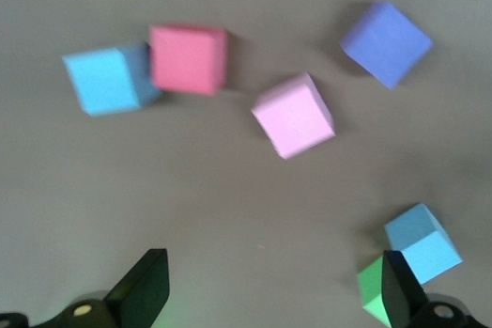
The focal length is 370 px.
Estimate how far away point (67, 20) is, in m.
0.408
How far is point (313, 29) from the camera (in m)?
0.405
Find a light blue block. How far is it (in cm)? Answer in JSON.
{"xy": [417, 234], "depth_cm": 44.3}
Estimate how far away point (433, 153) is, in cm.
45.6
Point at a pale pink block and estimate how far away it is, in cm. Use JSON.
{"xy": [291, 112], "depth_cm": 37.7}
